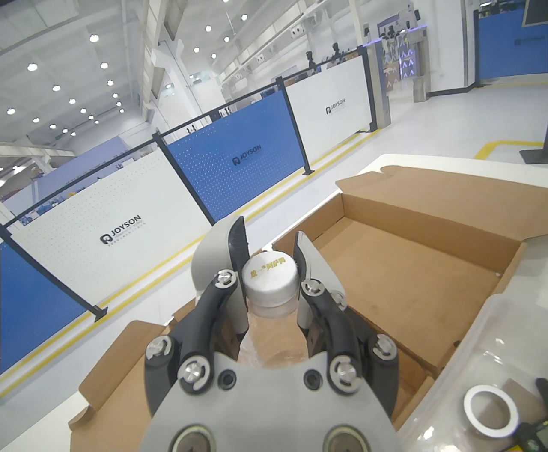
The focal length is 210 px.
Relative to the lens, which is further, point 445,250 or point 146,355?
point 445,250

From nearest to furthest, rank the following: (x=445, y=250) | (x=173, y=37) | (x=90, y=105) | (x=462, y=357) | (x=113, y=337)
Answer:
(x=462, y=357) → (x=445, y=250) → (x=113, y=337) → (x=173, y=37) → (x=90, y=105)

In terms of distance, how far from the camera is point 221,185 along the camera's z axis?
7.506 ft

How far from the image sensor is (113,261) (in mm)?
1964

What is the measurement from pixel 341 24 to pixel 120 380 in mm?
5901

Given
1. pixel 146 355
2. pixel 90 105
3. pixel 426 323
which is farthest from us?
pixel 90 105

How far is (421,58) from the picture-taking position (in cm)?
312.3

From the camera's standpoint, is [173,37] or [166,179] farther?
[173,37]

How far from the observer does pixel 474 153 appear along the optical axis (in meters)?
1.703

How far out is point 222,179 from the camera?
226.4cm

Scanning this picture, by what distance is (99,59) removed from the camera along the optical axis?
11.551ft

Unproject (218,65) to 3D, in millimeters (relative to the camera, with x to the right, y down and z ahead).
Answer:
(-1131, -3822, 4466)

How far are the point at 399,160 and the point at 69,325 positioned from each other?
3.012 meters

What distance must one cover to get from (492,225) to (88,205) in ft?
7.889

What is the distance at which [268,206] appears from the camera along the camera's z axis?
2.459 m

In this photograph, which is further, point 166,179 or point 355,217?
point 166,179

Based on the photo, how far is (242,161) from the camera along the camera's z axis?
230.8cm

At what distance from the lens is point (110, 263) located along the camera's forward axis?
6.429 ft

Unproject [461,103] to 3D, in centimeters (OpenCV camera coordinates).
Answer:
(266.4, -181.3, 260.7)

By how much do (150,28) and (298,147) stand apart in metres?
3.617

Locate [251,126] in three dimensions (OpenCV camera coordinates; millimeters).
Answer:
(-190, -1172, 2214)

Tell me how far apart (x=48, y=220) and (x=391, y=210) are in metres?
2.408

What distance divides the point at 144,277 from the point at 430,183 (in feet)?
8.215
